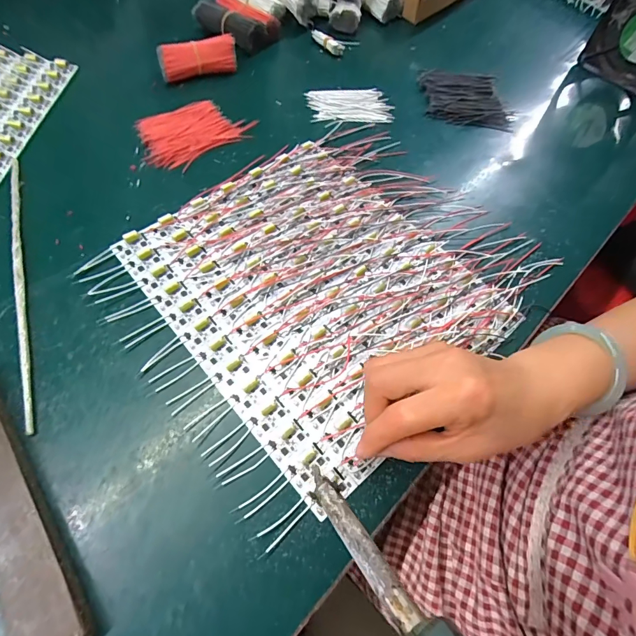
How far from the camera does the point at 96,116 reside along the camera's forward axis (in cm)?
44.1

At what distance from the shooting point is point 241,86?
0.469 metres

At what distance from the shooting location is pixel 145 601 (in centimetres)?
23.0

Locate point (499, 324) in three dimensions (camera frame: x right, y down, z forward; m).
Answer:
(0.158, 0.005, 0.334)

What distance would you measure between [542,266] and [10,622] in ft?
1.533

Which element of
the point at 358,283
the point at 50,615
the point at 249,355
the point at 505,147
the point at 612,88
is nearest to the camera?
the point at 50,615

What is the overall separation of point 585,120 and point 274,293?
0.545 meters

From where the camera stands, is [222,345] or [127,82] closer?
[222,345]

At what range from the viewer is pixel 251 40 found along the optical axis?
0.493 m

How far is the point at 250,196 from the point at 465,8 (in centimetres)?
48.1

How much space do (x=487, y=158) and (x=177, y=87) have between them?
14.94 inches

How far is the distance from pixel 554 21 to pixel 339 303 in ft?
1.968

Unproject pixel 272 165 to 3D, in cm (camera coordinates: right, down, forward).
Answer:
(-4.8, -16.2, 40.7)

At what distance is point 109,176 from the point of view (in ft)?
1.287

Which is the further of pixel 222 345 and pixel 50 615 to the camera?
pixel 222 345

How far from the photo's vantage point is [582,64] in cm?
52.4

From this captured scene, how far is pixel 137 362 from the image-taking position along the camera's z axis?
0.297 metres

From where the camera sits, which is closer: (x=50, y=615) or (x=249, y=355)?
(x=50, y=615)

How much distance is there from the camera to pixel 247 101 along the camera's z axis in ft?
1.481

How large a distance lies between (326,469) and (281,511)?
0.132 feet

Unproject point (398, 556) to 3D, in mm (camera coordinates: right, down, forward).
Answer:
(74, 218, 351)

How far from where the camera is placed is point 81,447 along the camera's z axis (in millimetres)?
268

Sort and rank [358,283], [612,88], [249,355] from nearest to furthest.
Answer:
1. [249,355]
2. [358,283]
3. [612,88]
